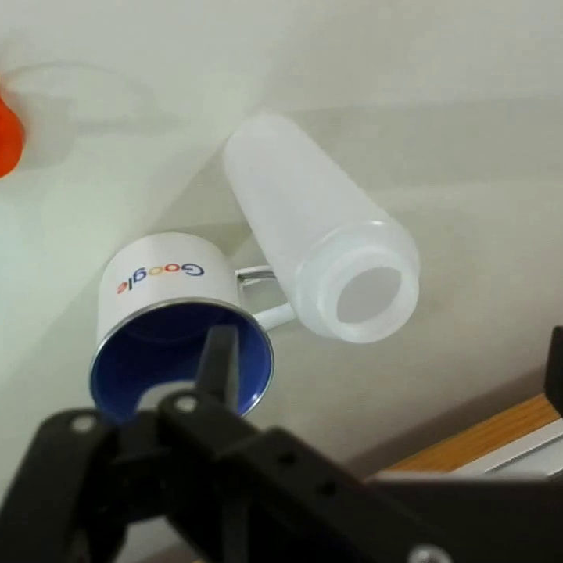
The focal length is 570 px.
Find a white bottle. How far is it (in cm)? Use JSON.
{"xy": [338, 249], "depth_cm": 19.0}
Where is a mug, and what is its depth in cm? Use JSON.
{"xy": [169, 290], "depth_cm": 28.2}
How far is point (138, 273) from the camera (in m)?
0.303
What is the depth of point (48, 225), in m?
0.325
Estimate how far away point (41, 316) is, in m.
0.356
